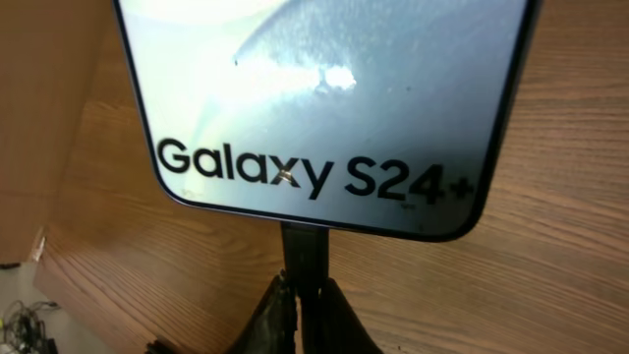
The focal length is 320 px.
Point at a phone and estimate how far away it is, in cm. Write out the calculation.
Location: (324, 104)
Endpoints: (142, 120), (506, 120)
Apparent size = 506 - 142 = 364 px
Actual size: about 7.5 cm
Depth = focal length * actual size / apparent size = 320 * 7.5 / 364 = 6.6 cm
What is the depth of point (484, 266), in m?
0.34
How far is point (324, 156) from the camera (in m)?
0.07
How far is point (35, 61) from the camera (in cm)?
63.4
